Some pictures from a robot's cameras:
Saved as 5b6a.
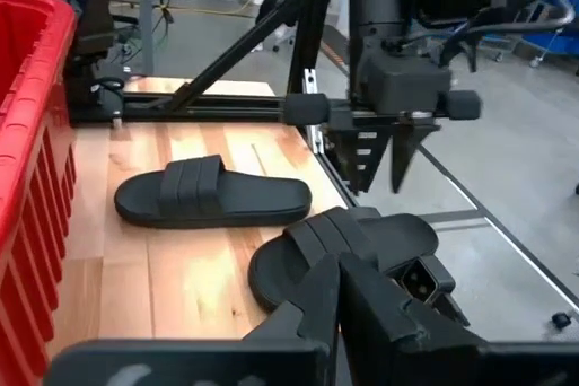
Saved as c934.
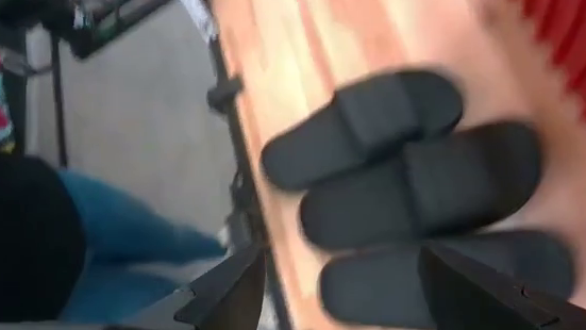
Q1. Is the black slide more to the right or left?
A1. Right

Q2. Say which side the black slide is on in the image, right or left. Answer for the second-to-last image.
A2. Left

